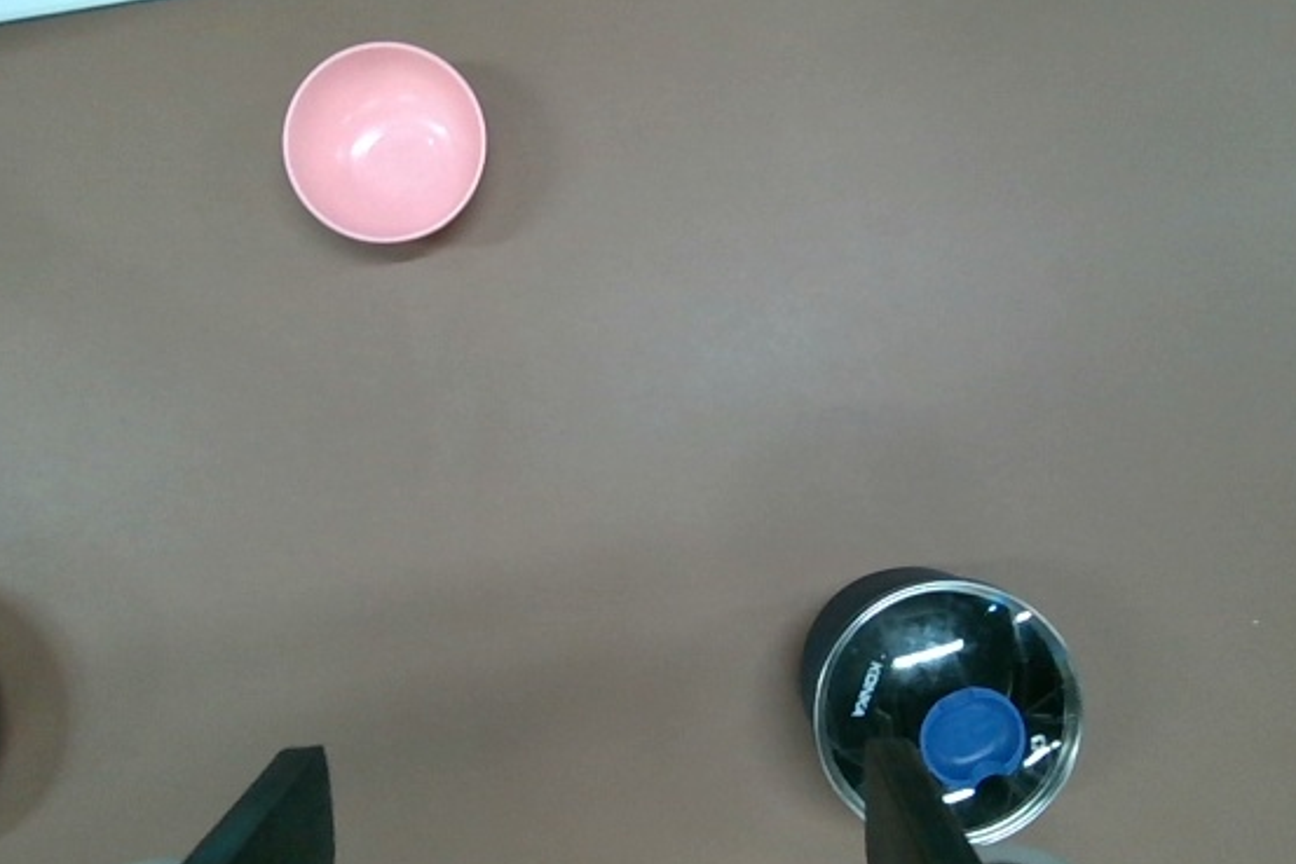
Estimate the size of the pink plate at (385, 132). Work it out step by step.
Real size ≈ 13.7 cm
Edge pixels: (284, 142), (486, 142)
Size in the image = 486 - 284 = 202 px
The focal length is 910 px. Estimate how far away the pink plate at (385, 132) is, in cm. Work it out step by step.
Distance from the camera = focal length · real size / size in the image = 910 · 13.7 / 202 = 61.7 cm
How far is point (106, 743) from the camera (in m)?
0.65
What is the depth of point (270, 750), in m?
0.65
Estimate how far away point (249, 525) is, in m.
0.65
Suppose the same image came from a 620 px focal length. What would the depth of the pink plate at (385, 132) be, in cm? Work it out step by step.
Distance from the camera = focal length · real size / size in the image = 620 · 13.7 / 202 = 42.0 cm
